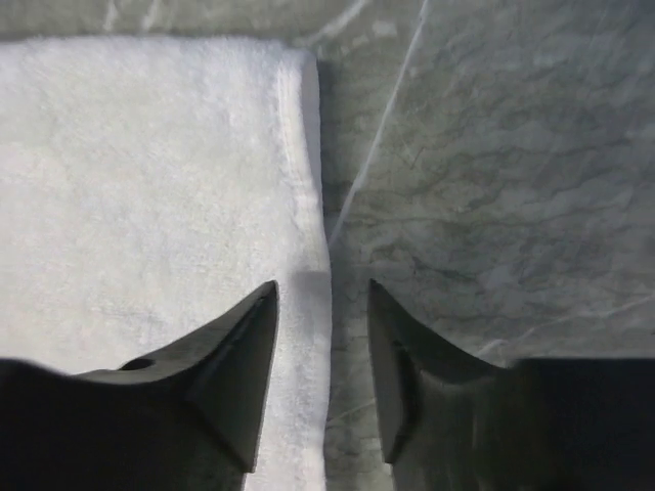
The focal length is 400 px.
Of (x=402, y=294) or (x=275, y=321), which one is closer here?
(x=275, y=321)

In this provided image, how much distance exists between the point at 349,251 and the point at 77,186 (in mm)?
118

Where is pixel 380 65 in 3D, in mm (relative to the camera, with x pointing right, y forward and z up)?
(17, 150, 67)

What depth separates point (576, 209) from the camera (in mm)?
155

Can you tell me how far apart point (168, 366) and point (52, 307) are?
0.152 meters

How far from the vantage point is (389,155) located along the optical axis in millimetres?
158

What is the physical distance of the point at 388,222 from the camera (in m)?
0.165

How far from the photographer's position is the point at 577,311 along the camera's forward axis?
16.6 centimetres

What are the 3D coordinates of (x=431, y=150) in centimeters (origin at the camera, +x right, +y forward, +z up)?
(3.7, 15.6, 3.6)

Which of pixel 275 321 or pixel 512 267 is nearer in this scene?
pixel 275 321

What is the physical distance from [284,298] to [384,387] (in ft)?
0.278

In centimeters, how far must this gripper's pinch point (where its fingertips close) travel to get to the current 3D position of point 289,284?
2.5

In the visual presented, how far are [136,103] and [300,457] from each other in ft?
0.556

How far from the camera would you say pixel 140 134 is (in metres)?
0.155

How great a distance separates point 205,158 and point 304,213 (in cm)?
4.4

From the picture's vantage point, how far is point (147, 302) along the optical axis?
180 mm

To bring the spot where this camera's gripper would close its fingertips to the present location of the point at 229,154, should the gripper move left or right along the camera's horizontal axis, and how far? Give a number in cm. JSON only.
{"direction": "left", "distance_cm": 3.6}

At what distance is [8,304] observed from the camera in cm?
18.9

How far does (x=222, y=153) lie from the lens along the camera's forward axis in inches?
6.12

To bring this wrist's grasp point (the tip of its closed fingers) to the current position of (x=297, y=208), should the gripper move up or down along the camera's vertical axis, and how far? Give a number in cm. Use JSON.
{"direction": "up", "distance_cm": 3.2}

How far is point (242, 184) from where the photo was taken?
0.159 metres

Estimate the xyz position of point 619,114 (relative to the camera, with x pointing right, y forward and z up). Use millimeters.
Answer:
(104, 145, 47)

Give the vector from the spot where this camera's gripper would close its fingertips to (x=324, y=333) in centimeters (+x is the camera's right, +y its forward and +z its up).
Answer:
(0.1, 2.5, -2.1)

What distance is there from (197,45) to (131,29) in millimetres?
35

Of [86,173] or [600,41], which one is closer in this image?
[600,41]
